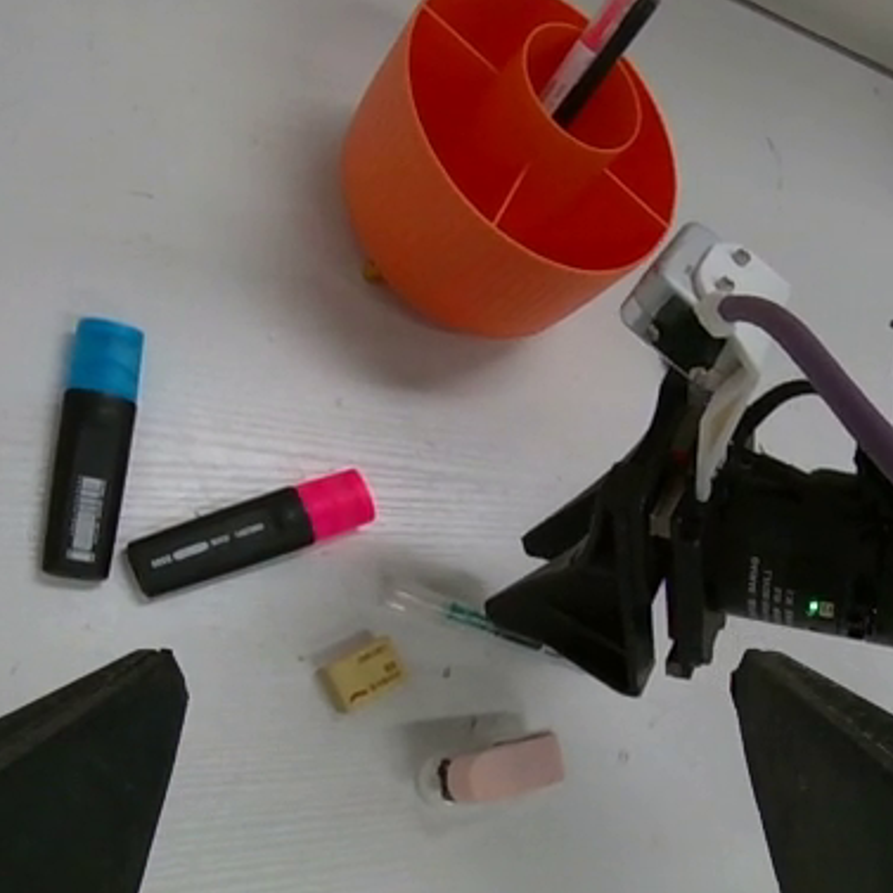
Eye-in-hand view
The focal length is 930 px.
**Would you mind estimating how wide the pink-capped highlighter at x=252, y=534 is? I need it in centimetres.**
2.6 centimetres

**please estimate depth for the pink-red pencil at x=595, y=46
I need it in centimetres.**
39.6 centimetres

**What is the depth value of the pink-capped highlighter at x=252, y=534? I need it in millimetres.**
380 millimetres

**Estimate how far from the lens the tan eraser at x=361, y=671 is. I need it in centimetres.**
39.5 centimetres

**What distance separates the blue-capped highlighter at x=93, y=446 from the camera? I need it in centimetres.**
35.4 centimetres

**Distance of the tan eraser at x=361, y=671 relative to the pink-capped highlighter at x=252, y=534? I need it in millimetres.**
73 millimetres

